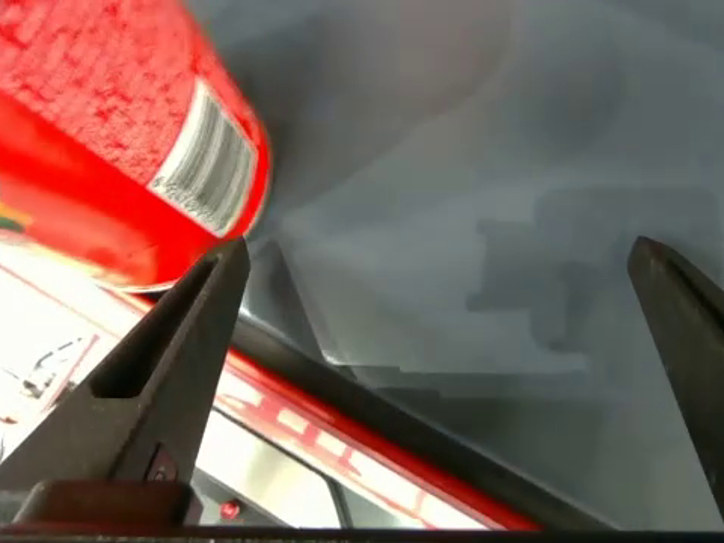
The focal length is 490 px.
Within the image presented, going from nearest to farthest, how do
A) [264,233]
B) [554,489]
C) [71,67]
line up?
[71,67], [554,489], [264,233]

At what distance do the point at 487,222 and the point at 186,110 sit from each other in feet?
0.27

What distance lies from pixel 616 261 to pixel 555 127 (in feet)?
0.14

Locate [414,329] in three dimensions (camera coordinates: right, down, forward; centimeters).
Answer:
(1.5, 1.6, 13.2)

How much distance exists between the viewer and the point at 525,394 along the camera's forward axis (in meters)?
0.12

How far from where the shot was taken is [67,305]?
0.491 feet

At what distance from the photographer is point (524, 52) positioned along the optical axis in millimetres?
151

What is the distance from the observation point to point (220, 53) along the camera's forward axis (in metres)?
0.16

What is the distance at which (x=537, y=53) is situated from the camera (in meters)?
0.15

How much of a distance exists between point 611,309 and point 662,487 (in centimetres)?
4.5

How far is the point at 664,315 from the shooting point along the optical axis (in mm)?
105

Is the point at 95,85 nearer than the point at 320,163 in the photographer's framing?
Yes

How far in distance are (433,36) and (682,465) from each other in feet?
0.46

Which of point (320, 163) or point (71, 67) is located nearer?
point (71, 67)

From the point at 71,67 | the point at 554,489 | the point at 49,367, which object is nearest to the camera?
the point at 71,67

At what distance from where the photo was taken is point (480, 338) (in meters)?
0.13

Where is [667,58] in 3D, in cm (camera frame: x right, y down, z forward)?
(9.5, -6.6, 14.6)

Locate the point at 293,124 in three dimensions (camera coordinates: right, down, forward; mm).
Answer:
(-20, -44, 152)

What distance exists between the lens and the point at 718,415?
0.08 metres

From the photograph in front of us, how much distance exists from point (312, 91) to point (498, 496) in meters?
0.13

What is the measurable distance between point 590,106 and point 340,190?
7.9 centimetres

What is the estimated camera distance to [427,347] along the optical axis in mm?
130

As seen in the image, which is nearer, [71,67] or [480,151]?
[71,67]
